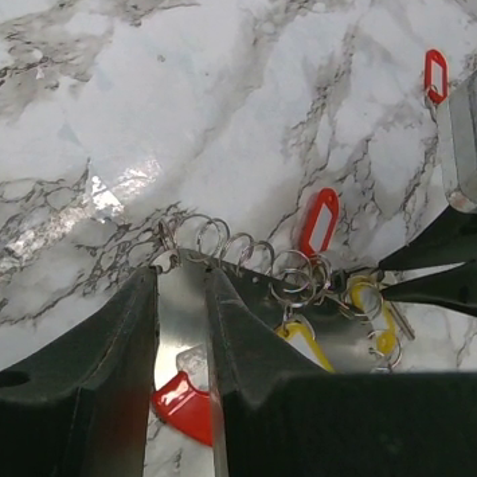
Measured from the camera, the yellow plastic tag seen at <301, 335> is 0.273 m away.
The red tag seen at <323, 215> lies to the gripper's right.
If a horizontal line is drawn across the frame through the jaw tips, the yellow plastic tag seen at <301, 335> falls below it.
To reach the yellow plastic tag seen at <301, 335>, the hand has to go right.
